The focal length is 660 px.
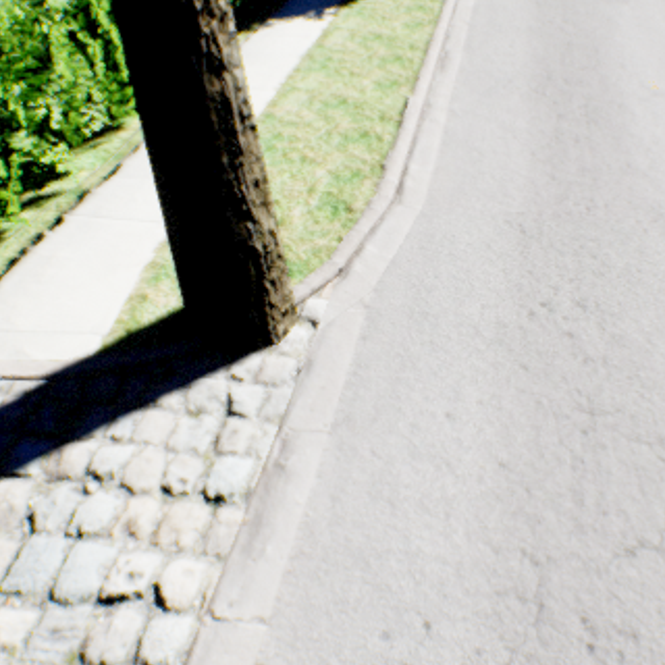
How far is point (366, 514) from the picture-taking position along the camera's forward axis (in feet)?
14.5

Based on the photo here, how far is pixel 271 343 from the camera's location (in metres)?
5.64

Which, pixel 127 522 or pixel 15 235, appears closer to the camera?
pixel 127 522

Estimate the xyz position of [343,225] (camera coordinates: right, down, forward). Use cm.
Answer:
(14, -111, 674)

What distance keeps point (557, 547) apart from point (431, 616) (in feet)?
2.92

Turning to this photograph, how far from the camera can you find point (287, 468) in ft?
15.6

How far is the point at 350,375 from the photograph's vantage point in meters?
5.34

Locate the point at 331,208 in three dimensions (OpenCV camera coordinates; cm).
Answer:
(2, -132, 699)

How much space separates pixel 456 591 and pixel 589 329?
2.55 metres

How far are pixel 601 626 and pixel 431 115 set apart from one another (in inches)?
268

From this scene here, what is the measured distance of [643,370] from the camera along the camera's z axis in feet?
16.5

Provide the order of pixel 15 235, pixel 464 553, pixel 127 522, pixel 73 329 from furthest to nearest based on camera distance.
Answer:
1. pixel 15 235
2. pixel 73 329
3. pixel 127 522
4. pixel 464 553

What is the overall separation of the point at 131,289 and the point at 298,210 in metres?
1.84

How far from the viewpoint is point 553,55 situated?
10060 millimetres

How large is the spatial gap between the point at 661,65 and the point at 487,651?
366 inches

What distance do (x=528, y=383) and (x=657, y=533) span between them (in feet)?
4.64

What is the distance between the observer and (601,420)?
15.6 feet

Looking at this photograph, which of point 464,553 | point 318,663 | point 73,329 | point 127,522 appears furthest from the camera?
point 73,329

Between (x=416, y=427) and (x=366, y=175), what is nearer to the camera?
(x=416, y=427)

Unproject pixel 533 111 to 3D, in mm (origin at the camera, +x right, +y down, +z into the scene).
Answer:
(2765, -3046, 8609)

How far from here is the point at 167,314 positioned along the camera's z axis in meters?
5.97

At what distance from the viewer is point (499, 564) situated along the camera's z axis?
4.08m

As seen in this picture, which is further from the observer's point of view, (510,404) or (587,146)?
(587,146)
